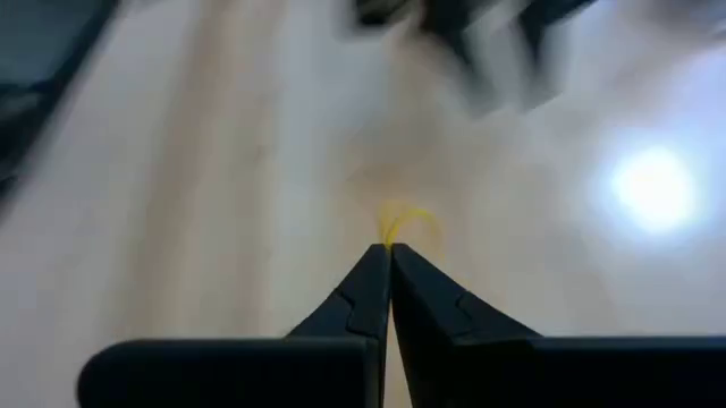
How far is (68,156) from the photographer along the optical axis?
23.3cm

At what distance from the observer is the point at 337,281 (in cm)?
21.4

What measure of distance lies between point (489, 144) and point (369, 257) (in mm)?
226

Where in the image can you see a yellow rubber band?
(406,221)

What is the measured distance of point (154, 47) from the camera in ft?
0.975

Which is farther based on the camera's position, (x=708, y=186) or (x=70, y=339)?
(x=708, y=186)

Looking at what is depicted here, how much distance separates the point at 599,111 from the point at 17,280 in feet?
1.422

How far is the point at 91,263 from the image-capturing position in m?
0.203

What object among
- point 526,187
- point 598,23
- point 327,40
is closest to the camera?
point 526,187

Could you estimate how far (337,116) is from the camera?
0.926 feet

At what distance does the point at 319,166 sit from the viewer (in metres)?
0.258

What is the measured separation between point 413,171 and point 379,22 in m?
0.108

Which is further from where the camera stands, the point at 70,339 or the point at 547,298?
the point at 547,298

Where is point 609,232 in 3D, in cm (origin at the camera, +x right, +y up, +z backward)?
(17.3, -2.0, -25.6)

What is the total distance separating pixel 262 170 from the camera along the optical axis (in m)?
0.249

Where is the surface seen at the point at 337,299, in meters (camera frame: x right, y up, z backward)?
(-0.005, -0.019, -0.072)

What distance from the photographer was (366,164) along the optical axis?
26.4cm

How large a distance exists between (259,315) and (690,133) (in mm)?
389
